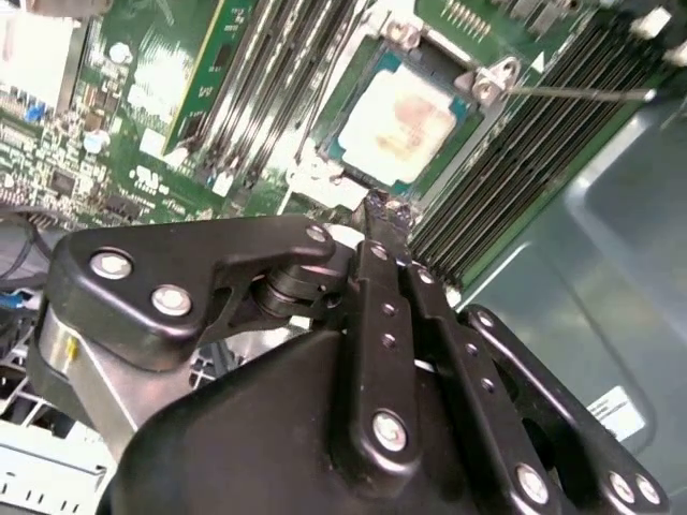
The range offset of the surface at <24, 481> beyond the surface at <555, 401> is thirteen centimetres.
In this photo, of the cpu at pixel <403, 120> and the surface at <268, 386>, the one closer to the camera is the surface at <268, 386>.
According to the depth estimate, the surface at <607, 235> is eighteen centimetres from the camera.
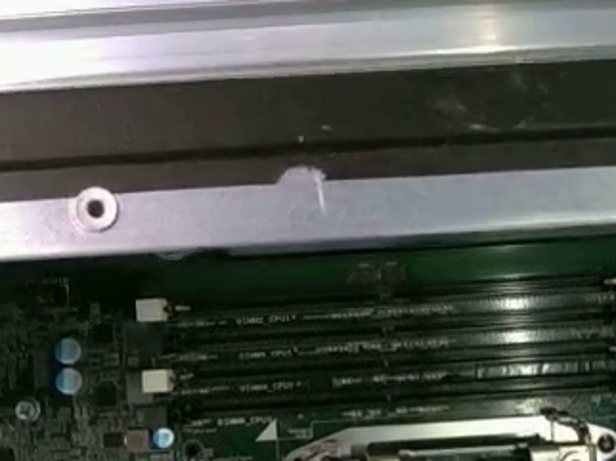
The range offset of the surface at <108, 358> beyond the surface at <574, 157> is fourteen centimetres.
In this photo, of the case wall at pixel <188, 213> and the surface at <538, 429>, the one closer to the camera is the case wall at pixel <188, 213>.
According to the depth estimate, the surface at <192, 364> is twenty-two centimetres from the camera.
